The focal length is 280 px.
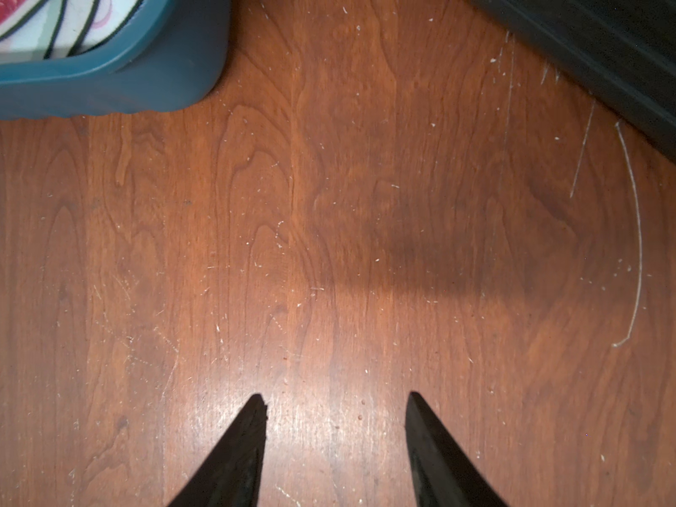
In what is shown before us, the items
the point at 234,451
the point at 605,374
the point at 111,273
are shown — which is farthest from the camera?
the point at 111,273

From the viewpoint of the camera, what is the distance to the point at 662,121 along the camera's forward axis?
0.129 metres

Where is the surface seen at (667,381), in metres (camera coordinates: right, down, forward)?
(0.180, 0.065, 0.155)

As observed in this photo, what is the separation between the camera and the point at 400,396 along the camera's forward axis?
172mm

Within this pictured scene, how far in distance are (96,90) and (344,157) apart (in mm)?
128

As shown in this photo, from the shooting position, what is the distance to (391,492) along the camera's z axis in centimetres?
17.3

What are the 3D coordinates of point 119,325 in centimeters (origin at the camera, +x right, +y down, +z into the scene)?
(-14.6, 4.5, 19.1)

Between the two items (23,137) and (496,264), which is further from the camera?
(23,137)

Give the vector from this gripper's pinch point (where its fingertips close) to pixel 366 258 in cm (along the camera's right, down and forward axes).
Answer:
(1.6, -4.7, 7.7)

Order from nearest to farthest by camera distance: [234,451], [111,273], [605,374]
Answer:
[234,451]
[605,374]
[111,273]

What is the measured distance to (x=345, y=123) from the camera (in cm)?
17.3

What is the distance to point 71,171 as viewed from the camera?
19.4 centimetres

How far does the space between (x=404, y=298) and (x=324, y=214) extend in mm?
68

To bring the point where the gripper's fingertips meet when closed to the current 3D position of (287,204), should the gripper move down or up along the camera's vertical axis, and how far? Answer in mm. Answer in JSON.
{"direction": "up", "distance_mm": 78}

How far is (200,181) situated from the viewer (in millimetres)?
184

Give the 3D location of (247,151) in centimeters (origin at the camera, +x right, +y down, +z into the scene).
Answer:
(-5.7, -6.0, 18.0)

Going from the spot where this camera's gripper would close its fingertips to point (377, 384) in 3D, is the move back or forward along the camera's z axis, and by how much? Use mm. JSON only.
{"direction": "forward", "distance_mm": 77}

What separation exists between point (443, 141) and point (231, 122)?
13.2cm

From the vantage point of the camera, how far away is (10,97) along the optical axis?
146mm

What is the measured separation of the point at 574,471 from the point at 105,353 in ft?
0.973

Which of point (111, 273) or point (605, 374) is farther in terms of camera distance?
point (111, 273)

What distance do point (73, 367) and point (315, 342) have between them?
17.0 cm

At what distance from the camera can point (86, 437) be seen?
19.5cm

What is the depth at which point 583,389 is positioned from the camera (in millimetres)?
160

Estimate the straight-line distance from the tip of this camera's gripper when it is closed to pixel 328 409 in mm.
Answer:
91

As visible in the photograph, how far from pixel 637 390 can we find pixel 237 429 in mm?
210
